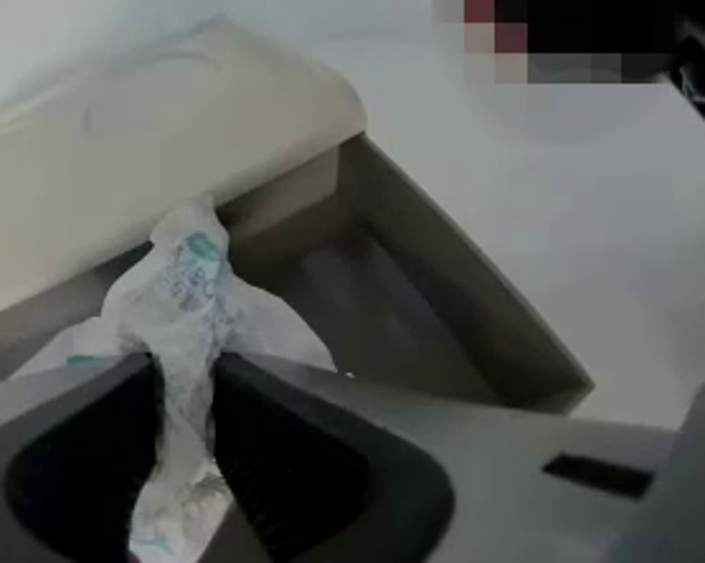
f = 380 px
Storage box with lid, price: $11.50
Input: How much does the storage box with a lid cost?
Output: The storage box with a lid costs $11.50.
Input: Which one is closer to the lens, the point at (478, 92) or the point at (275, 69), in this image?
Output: point at (275, 69)
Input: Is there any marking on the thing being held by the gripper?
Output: Yes, it has some blue-green printed markings on it.
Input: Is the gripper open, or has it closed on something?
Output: The gripper is closed on something, pinching it between its two fingers.
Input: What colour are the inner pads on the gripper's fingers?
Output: Black
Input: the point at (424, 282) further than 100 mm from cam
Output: yes
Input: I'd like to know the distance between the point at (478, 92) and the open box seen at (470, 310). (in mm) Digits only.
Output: 215
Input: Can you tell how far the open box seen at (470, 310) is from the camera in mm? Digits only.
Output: 166
